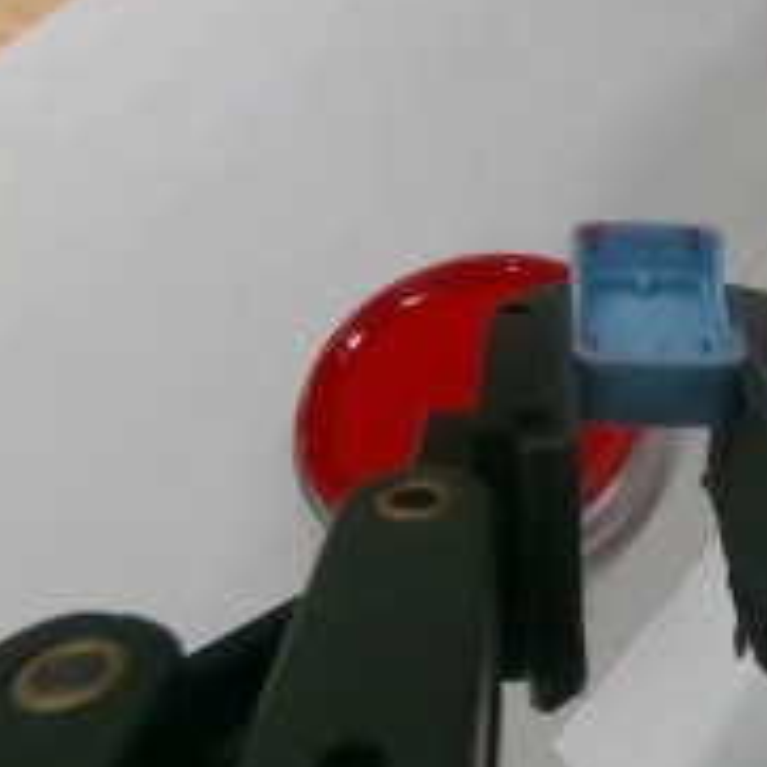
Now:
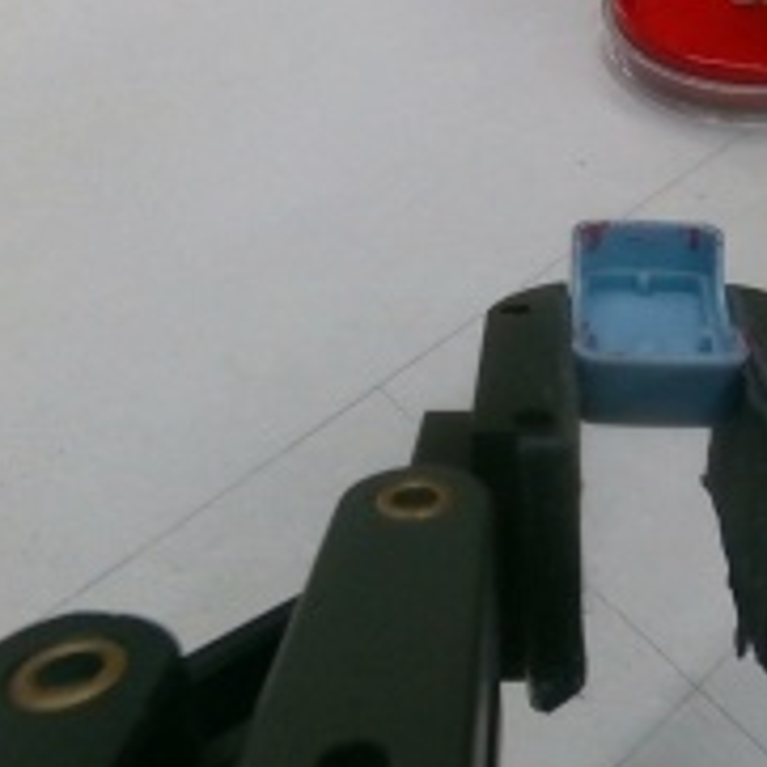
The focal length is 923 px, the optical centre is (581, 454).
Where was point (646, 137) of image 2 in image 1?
hidden
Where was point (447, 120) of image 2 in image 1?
hidden
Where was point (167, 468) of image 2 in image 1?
out of view
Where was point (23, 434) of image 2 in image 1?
out of view
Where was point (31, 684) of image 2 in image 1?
on the gripper
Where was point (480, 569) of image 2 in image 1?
on the gripper
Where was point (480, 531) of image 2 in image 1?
on the gripper
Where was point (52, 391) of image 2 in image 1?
out of view
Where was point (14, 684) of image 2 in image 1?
on the gripper
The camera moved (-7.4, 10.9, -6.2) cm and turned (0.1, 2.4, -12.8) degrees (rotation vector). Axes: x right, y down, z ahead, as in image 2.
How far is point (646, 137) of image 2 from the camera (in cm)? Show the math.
In image 1: hidden, so can't triangulate
Depth ≈ 24.3 cm
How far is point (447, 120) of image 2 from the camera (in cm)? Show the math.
In image 1: hidden, so can't triangulate
Depth ≈ 24.8 cm
